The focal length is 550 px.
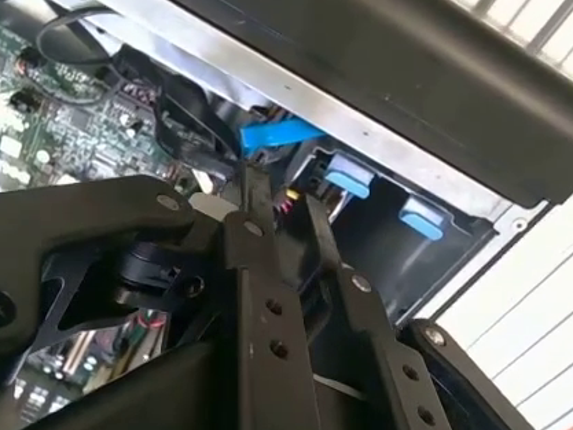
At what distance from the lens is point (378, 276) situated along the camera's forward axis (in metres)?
0.265

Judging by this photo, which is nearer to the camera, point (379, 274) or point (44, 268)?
point (44, 268)

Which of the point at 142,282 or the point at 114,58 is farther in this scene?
the point at 114,58

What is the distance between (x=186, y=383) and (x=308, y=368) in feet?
0.064

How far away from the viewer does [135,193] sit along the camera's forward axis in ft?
0.368

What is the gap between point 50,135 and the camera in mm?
345

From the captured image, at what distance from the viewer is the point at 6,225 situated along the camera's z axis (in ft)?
0.270

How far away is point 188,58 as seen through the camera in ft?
0.769

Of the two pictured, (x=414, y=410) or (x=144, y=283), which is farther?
(x=144, y=283)

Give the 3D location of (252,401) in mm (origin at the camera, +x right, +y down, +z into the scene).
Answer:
(-5, 25, 73)

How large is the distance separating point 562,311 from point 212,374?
388 mm

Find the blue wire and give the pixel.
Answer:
[281,133]

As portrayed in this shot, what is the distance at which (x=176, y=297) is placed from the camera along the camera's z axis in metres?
0.119

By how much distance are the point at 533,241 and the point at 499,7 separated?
159mm

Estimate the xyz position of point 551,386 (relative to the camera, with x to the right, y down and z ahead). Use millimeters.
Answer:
(214, 139, 448)

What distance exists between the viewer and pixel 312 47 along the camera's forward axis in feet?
0.519

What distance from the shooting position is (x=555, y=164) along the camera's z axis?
0.171 metres

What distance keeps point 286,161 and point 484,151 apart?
0.221 ft
